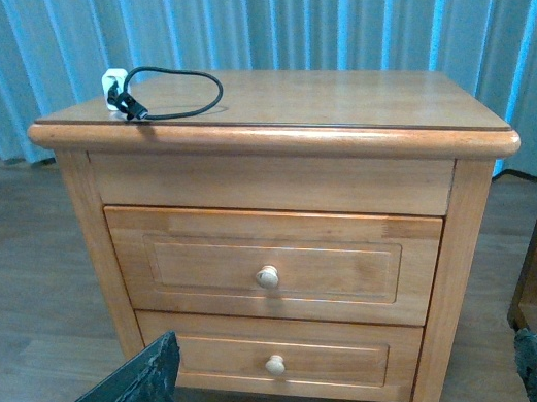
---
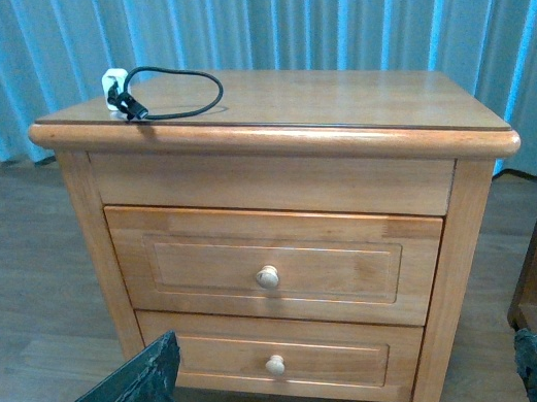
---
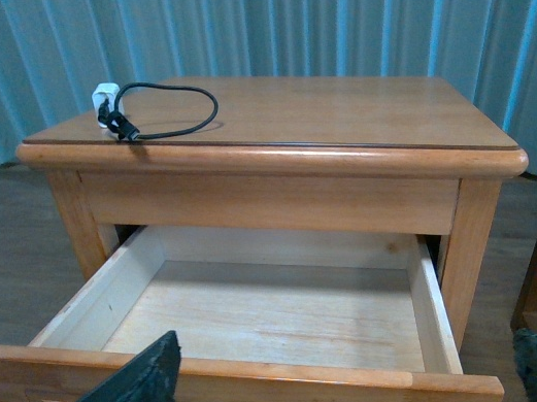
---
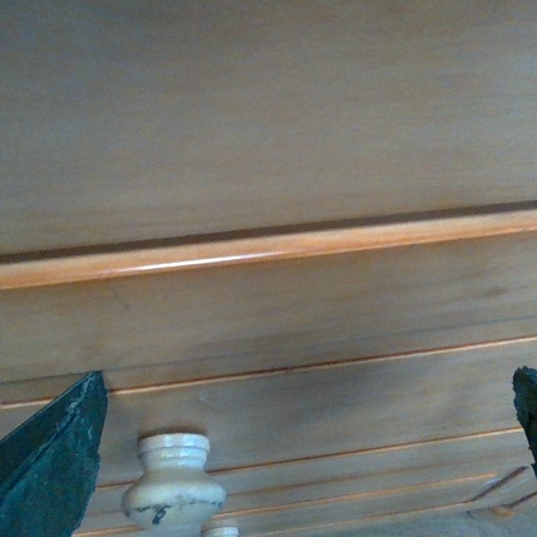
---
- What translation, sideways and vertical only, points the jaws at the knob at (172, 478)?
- 1.1 inches to the left, 1.1 inches down
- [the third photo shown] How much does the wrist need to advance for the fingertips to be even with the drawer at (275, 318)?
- approximately 11.2 inches
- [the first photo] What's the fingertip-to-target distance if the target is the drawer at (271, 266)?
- approximately 15.0 inches
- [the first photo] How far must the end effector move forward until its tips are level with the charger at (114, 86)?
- approximately 13.9 inches
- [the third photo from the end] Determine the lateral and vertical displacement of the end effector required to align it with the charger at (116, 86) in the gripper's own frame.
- 7.8 inches to the left, 0.3 inches up
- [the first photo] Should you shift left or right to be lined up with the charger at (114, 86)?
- left
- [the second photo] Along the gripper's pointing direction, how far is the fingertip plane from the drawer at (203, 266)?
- approximately 13.3 inches
